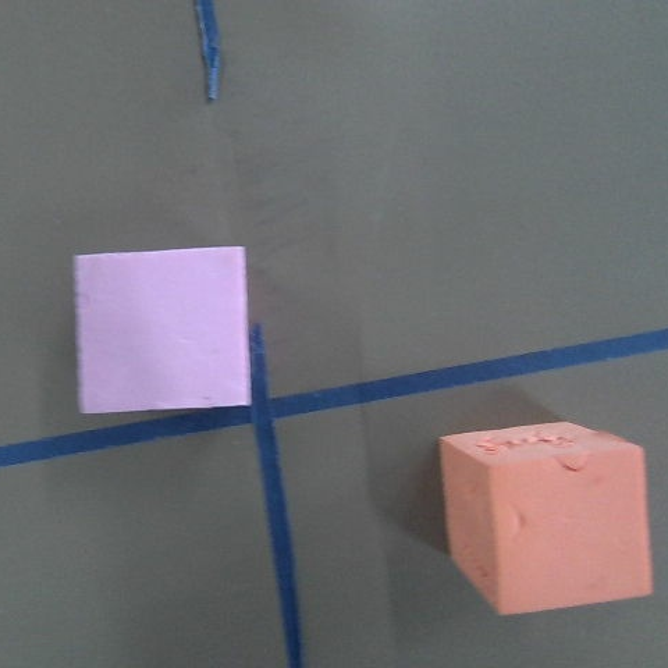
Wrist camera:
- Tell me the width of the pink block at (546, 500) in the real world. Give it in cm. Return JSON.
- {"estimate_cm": 8.1}
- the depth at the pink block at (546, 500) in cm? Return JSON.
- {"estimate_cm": 24.7}
